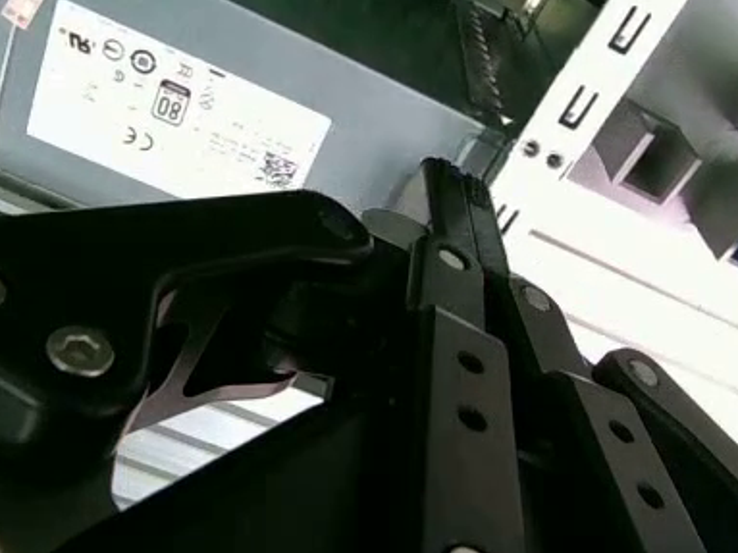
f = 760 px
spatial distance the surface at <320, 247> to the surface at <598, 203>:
31.4 centimetres
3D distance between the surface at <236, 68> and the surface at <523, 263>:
25.1 centimetres
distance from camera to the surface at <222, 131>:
21.4 centimetres
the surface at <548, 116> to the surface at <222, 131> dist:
9.0 centimetres
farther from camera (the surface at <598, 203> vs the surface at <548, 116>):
the surface at <598, 203>
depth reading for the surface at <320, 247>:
10.9 centimetres
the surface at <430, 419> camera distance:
8.1 centimetres
